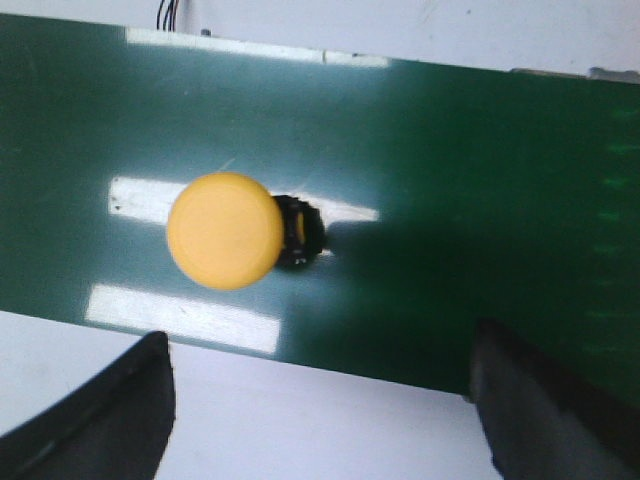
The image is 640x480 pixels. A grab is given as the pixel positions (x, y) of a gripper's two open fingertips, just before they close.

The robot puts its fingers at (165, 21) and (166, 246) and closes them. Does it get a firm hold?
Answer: No

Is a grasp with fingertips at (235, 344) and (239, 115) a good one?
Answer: Yes

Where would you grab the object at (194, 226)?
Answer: [[243, 310], [249, 149]]

